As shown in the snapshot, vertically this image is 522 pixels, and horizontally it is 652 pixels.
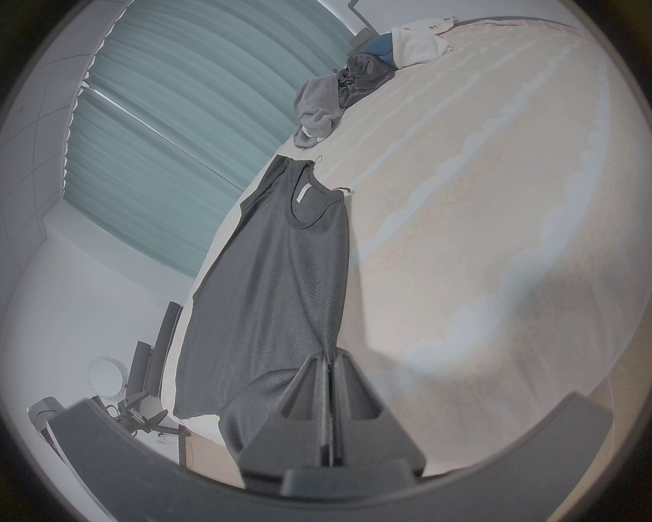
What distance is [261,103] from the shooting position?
3.504ft

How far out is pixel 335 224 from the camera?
14.2 cm

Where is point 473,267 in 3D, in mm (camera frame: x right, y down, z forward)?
(68, 3, 66)

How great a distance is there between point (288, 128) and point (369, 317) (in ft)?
5.48

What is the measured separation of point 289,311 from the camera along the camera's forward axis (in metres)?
0.14

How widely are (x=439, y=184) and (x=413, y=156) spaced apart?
0.05 m

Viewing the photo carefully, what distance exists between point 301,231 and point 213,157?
1746 mm

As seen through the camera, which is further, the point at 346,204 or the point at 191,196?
the point at 191,196

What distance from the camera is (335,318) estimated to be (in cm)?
10.3

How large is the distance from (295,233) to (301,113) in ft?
1.26

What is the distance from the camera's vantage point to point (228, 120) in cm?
110.4

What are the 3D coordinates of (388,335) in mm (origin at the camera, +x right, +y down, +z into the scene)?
(32, 38, 82)

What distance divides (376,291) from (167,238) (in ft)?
8.60

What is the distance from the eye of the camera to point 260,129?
1219 millimetres

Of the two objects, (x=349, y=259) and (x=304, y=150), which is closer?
(x=349, y=259)

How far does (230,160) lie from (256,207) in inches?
55.16

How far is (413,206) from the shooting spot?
0.11 metres

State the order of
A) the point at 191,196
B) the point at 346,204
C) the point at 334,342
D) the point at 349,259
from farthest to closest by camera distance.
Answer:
the point at 191,196, the point at 346,204, the point at 349,259, the point at 334,342

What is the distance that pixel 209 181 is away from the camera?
4.697ft

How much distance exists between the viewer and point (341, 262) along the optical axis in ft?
0.40

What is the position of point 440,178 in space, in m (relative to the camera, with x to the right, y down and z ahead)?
(0.077, -0.055, 0.098)

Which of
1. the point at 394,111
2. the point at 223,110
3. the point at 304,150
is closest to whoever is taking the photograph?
the point at 394,111

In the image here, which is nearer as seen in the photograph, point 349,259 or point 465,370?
point 465,370
